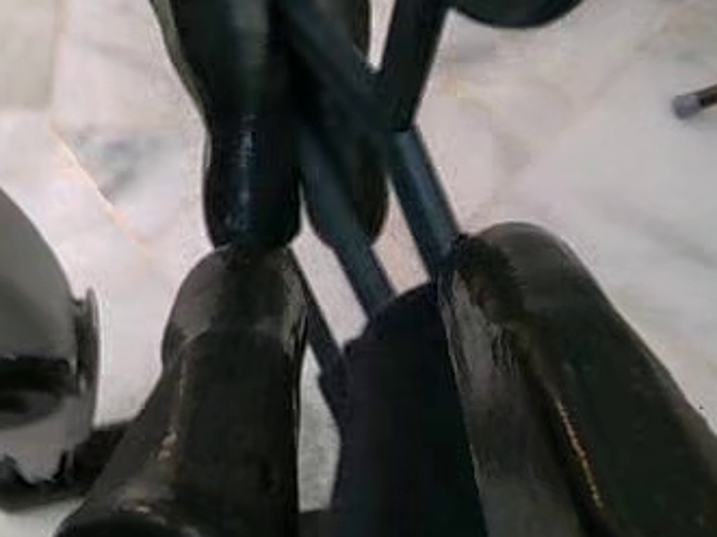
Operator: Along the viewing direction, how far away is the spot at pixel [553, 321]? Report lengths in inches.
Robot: Roughly 3.0 inches
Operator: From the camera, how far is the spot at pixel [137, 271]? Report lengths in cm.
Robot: Roughly 85.3 centimeters
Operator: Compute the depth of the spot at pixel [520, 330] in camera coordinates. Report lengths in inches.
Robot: Roughly 3.0 inches
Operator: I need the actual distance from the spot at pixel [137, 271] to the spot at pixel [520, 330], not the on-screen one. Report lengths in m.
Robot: Roughly 0.810 meters
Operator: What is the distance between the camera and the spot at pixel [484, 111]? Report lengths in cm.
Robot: Roughly 97.3 centimeters
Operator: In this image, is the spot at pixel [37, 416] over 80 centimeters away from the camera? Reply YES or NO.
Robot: NO
